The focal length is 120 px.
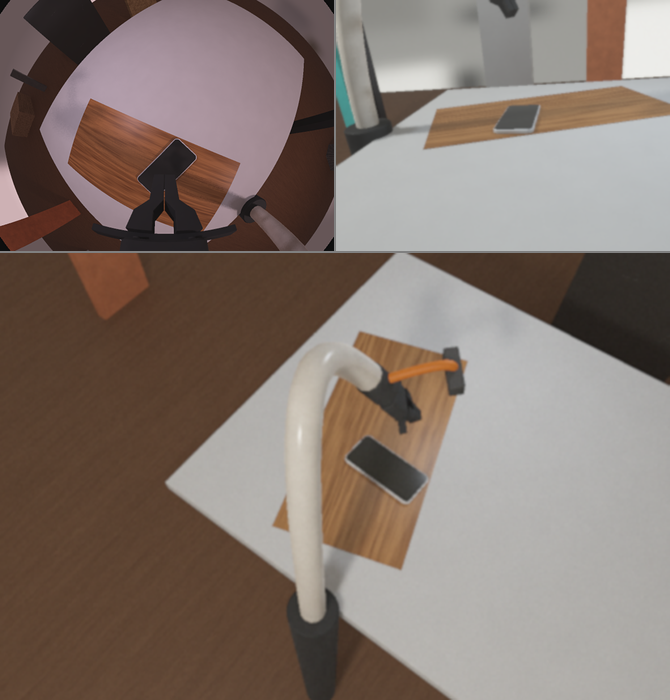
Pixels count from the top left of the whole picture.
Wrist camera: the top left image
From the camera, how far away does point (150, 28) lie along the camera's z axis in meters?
0.39

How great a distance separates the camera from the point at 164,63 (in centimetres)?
35.4

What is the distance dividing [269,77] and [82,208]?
7.112 ft

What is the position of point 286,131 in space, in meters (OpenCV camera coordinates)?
(0.407, 0.022, 0.287)

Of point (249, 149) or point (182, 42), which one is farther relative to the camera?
point (182, 42)

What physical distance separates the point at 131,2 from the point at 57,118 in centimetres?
178.6

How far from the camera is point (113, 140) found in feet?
1.08

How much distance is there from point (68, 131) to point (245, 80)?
24.80 inches

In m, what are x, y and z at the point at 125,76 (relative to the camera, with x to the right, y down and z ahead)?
(-0.131, -0.154, 0.358)

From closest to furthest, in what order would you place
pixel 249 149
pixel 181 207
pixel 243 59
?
pixel 181 207, pixel 249 149, pixel 243 59

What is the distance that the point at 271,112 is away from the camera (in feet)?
0.99

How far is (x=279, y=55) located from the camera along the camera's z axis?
32.8cm

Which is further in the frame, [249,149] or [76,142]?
[76,142]

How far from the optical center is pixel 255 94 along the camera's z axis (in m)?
0.32

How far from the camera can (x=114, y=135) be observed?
0.33m

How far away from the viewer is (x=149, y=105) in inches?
13.27

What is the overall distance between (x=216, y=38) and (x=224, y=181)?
472mm
